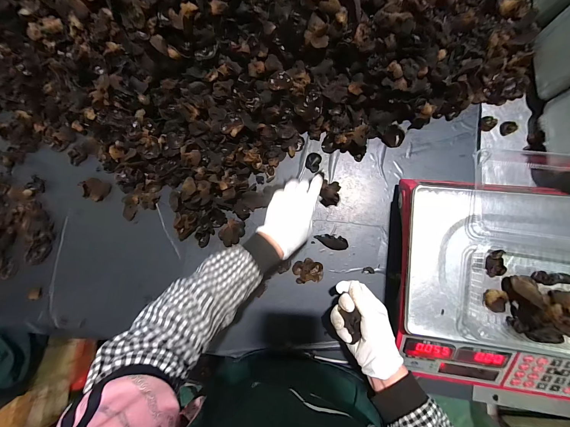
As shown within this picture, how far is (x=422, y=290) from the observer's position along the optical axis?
14.95 inches

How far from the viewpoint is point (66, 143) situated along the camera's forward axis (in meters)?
0.60

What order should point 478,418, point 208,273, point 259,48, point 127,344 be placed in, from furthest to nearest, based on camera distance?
point 478,418, point 259,48, point 208,273, point 127,344

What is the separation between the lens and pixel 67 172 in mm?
586

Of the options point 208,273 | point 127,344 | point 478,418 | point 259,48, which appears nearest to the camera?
point 127,344

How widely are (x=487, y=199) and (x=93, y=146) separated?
0.76 m

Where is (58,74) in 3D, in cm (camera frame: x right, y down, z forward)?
(-42.7, -26.3, 49.0)

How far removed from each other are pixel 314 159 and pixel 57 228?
0.59 m

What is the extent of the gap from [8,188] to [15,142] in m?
0.11

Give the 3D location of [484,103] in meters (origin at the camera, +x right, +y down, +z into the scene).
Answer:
(0.381, -0.209, 0.496)

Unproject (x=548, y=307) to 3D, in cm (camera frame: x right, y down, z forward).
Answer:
(34.2, 12.1, 33.7)

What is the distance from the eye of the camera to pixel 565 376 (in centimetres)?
38.1

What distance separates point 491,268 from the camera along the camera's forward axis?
359 mm

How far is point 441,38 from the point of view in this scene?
17.05 inches

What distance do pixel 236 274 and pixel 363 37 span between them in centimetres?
41.7

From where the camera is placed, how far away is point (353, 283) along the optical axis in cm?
42.3

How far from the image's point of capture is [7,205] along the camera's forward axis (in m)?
0.59

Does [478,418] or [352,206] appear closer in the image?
[352,206]

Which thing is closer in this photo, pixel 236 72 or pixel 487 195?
pixel 487 195

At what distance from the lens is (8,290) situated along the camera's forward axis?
59.2cm

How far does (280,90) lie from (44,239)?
0.59m

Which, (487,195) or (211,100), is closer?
(487,195)

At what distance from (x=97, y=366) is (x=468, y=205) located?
1.662ft
